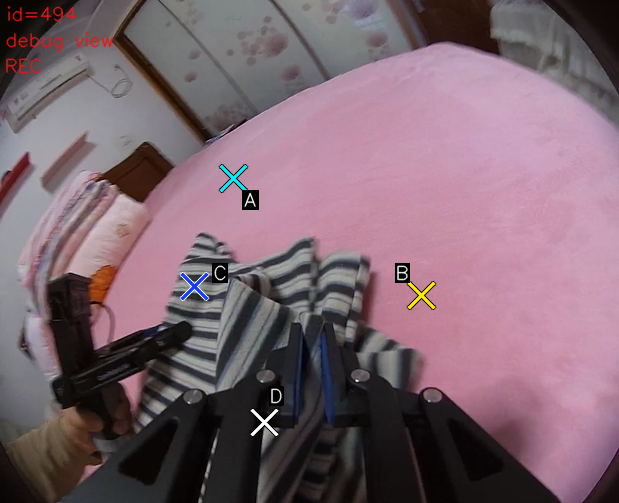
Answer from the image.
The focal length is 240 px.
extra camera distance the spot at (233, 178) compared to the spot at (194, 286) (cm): 29.0
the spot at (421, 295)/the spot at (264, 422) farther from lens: spot at (421, 295)
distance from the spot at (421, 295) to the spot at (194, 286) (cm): 19.5
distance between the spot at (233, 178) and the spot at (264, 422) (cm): 53.0
